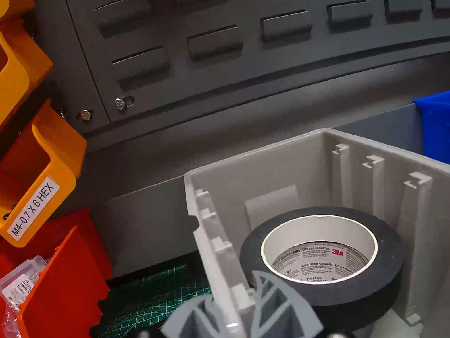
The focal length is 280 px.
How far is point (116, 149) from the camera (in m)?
0.274
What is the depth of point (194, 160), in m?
0.295
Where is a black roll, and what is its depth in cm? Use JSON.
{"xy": [351, 303], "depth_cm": 14.2}
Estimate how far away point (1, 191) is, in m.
0.220
